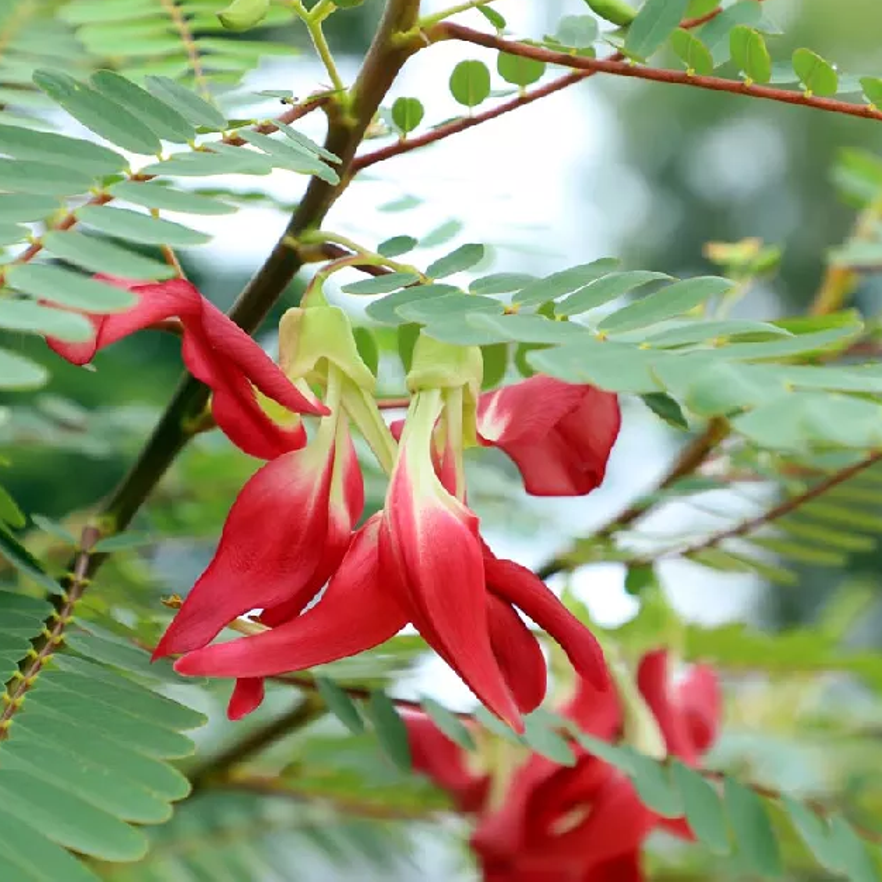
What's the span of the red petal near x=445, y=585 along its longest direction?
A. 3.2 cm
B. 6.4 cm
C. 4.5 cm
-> C
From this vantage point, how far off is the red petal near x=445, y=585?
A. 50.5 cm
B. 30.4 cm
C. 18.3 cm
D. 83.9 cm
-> B
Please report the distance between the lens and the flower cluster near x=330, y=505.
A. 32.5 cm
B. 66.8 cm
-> A
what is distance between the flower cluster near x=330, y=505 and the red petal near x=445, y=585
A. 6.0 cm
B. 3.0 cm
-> B
